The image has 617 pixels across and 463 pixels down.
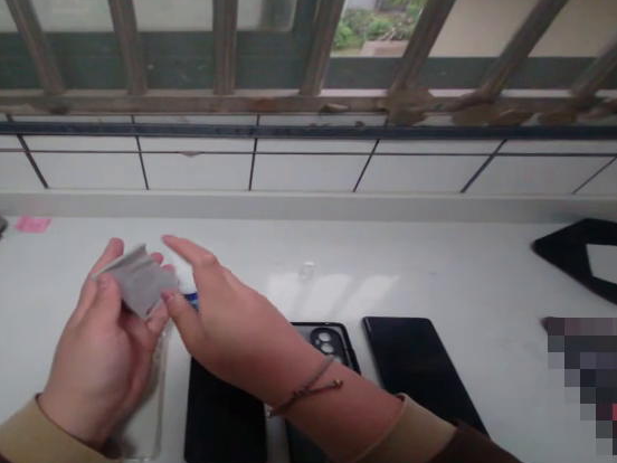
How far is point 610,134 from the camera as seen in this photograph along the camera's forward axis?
552 millimetres

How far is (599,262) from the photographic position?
0.532 m

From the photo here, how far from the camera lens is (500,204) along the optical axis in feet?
1.982

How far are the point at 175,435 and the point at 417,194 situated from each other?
0.496m

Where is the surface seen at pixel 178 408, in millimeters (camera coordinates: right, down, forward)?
(-114, 212, 290)

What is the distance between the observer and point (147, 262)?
310 mm

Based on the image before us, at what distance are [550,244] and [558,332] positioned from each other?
0.192 m

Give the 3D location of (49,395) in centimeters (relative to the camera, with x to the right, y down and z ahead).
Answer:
(-17.1, 14.8, 19.6)

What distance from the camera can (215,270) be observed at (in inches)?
10.41

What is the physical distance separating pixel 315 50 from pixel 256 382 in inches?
16.92

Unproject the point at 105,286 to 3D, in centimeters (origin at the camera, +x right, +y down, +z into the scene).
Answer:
(-15.7, 5.8, 24.7)

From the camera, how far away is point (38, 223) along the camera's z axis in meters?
0.454

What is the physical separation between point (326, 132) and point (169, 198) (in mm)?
241

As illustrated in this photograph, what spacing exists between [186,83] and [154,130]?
13.2cm

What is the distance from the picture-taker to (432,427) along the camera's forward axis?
0.245m

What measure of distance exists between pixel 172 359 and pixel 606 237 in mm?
601

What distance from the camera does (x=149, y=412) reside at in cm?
28.5

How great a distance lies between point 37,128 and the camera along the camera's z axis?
0.381m
